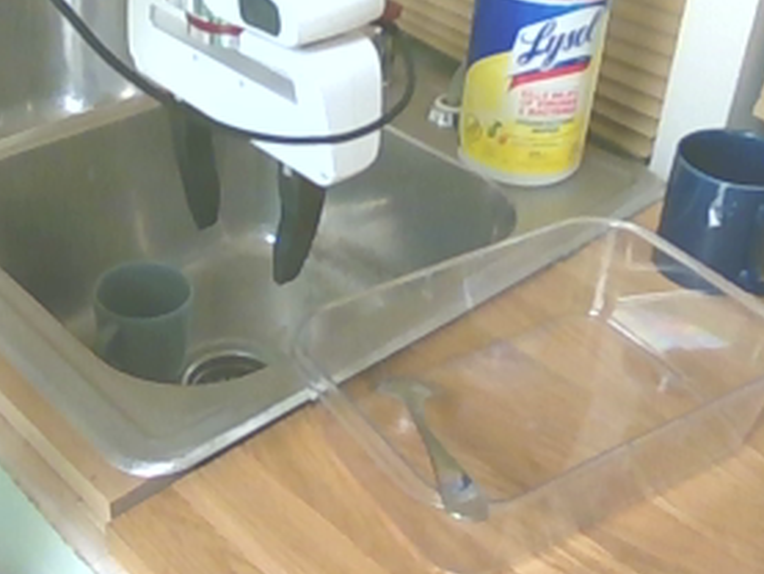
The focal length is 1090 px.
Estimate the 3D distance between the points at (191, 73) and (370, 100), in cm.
13.1
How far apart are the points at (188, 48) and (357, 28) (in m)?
0.13
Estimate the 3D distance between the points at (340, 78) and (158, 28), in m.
0.16
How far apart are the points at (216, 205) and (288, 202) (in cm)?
10.9
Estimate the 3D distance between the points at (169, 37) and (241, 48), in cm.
7.1
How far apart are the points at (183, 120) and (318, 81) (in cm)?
16.6
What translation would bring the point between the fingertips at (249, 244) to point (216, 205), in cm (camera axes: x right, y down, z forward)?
-2.2, -2.7, 2.2
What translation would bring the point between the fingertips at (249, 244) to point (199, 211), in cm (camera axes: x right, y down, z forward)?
-3.3, -2.2, 1.5
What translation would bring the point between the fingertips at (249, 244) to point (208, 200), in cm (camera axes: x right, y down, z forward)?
-2.8, -3.0, 1.5
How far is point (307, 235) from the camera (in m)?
0.66
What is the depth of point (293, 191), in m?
0.62
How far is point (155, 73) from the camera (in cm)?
68.2
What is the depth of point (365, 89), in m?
0.56
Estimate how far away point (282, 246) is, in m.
0.65
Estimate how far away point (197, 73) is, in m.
0.64
